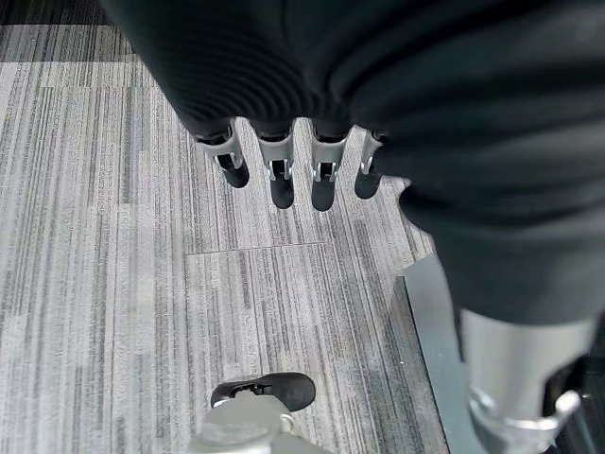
Query: nearer the camera? the spot at pixel <50, 430> or the spot at pixel <113, 153>
Use a full sentence.
Result: The spot at pixel <50, 430> and the spot at pixel <113, 153> differ in depth, and the closer of them is the spot at pixel <50, 430>.
Query: How far is the spot at pixel <22, 362> from me, looking through this camera? Tell me briefly.
Result: The scene depth at the spot at pixel <22, 362> is 46.7cm.
Query: Between the spot at pixel <22, 362> and the spot at pixel <422, 204>, how far is it? Reply in plain English.
Result: Straight-line distance, the spot at pixel <422, 204> to the spot at pixel <22, 362>: 65.3cm.
Query: dist the spot at pixel <50, 430> to the spot at pixel <385, 216>? Use a full sentence.
Result: Measured in 3D, the distance from the spot at pixel <50, 430> to the spot at pixel <385, 216> is 69.7cm.
Query: Is the spot at pixel <385, 216> in excess of 100cm from the lens? Write 1 for yes and 0 for no.
Result: 0
Query: distance camera the spot at pixel <6, 437>
Use a full sentence.
Result: By my estimate, the spot at pixel <6, 437> is 43.7cm from the camera.
Query: Compare the depth of the spot at pixel <43, 51> and the spot at pixel <422, 204>; which is closer to the camera? Use a full sentence.
Result: Looking at the spot at pixel <43, 51> and the spot at pixel <422, 204>, what sits nearer the lens is the spot at pixel <422, 204>.
